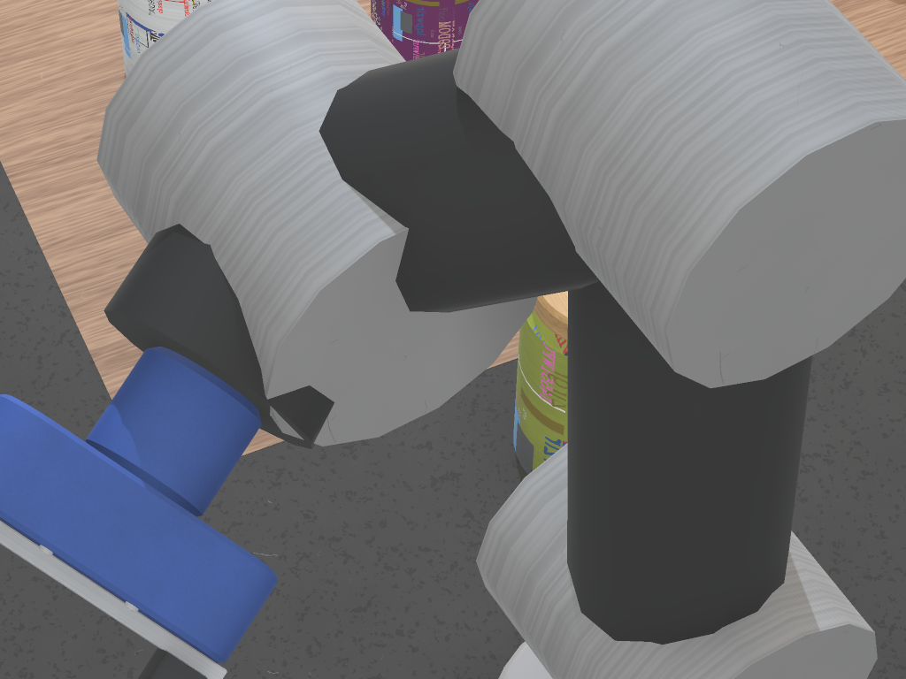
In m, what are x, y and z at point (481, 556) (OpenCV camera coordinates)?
(0.011, 0.086, 1.156)

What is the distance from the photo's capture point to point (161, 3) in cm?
140.5

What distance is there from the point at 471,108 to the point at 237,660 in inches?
17.41

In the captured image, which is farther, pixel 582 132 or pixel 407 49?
pixel 407 49

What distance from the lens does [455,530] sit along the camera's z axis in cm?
133.0

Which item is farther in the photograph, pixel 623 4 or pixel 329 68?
pixel 329 68

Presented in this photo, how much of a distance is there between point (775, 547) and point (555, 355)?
21.7 cm

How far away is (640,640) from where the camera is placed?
1.092 metres

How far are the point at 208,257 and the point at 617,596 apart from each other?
0.218 meters

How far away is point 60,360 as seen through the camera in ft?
4.538

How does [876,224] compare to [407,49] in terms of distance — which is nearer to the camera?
[876,224]

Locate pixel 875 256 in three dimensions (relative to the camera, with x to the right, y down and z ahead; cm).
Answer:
(12.9, -2.5, 89.6)

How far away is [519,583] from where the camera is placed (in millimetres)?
1137

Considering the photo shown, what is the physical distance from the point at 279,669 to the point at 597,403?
347 millimetres

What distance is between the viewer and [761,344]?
896 millimetres

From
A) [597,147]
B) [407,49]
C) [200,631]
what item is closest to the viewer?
[597,147]

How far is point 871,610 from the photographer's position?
51.49 inches

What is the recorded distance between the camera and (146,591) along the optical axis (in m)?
0.957

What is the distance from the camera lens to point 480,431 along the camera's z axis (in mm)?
1363

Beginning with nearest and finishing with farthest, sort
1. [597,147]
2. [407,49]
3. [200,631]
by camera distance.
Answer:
[597,147]
[200,631]
[407,49]

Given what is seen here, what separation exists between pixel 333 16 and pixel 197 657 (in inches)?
8.72

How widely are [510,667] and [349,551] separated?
0.369ft

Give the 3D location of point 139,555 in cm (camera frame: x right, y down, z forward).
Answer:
(-10.2, 7.1, 95.6)
